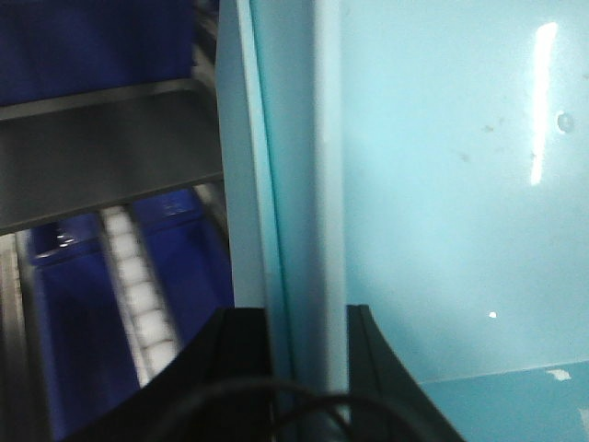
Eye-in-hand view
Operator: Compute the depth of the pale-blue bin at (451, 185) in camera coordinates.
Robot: The pale-blue bin at (451, 185) sits about 18.4 cm away.
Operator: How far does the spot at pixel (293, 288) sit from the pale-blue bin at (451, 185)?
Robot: Looks like 11.1 cm.
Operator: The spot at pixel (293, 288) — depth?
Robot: Depth: 9.7 cm.
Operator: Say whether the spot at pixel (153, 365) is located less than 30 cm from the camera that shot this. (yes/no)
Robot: No
